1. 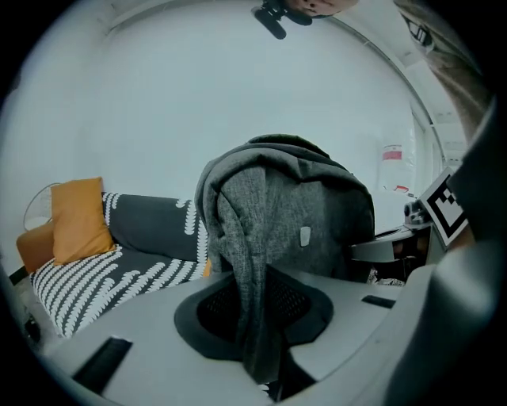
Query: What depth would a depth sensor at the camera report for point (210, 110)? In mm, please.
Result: 501mm
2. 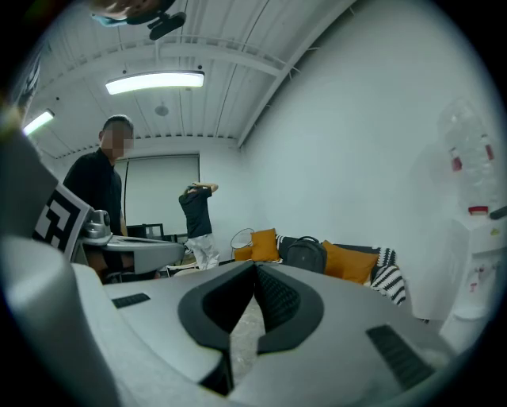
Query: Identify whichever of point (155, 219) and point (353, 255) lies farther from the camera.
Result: point (155, 219)
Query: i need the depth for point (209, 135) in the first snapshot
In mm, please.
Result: 531mm
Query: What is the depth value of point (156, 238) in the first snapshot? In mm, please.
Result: 489mm
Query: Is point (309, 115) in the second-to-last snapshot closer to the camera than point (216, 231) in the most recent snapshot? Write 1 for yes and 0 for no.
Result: 1
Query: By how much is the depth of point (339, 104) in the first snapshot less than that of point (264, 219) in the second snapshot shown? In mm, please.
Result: 1552mm
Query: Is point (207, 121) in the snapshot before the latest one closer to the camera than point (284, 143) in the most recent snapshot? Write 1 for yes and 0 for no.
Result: 1
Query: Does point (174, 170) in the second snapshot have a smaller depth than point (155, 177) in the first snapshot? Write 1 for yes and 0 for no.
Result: 0
